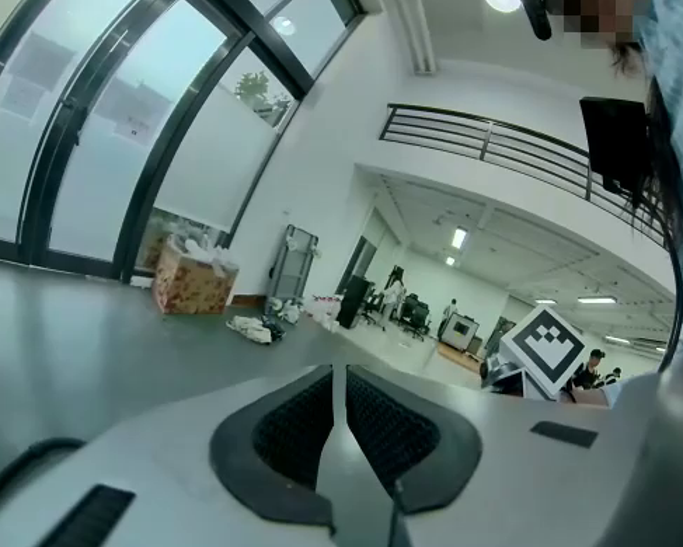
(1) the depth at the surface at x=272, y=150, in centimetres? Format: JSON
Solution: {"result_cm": 217.8}
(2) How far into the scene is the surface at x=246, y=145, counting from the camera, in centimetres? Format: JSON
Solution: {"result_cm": 190.9}
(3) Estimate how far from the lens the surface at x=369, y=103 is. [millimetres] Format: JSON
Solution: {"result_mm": 2970}
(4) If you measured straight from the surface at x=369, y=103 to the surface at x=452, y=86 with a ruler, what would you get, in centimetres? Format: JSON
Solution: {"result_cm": 173.0}
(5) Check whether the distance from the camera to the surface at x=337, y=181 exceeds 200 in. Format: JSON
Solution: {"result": false}
